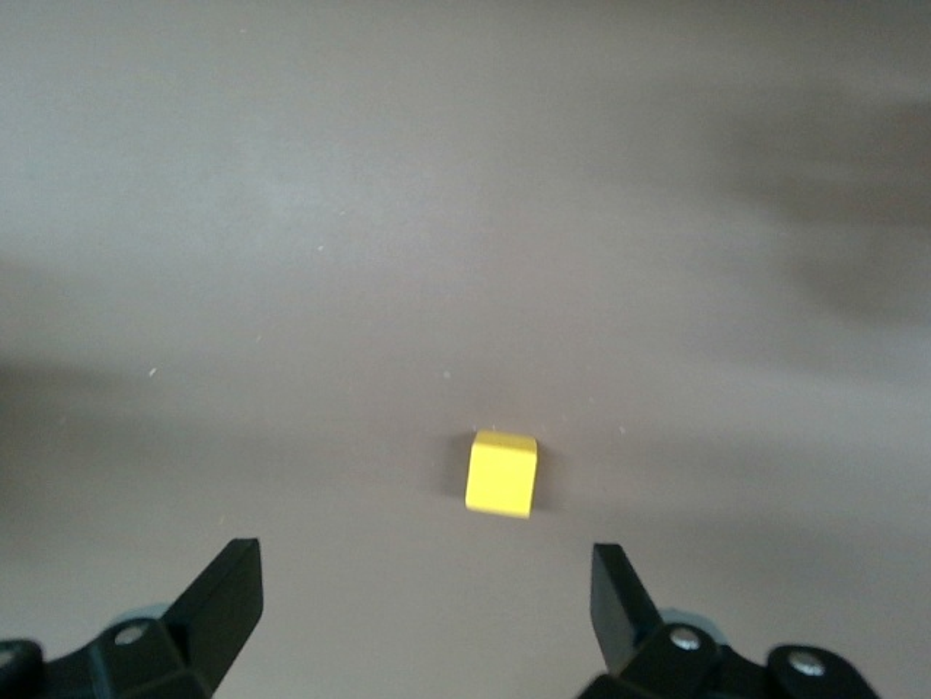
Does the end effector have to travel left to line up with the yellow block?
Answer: no
